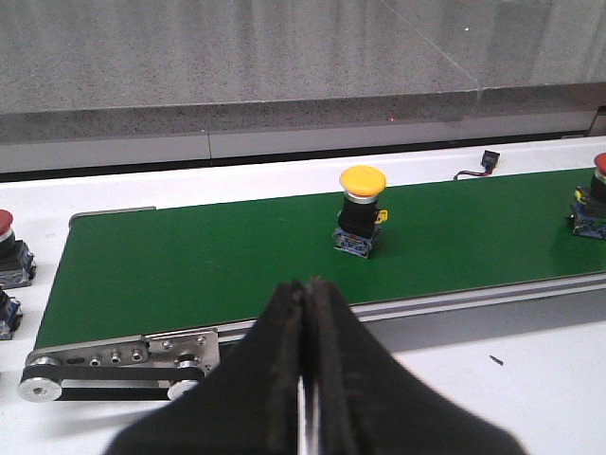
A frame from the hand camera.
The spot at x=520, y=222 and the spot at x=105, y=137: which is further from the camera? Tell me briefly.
The spot at x=105, y=137.
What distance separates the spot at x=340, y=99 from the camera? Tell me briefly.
Approximately 60.8 centimetres.
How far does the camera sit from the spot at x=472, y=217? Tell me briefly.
About 45.4 centimetres from the camera.
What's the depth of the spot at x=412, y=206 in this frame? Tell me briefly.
Depth: 46.7 centimetres.
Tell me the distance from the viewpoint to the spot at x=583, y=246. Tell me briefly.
Maybe 42.4 centimetres.
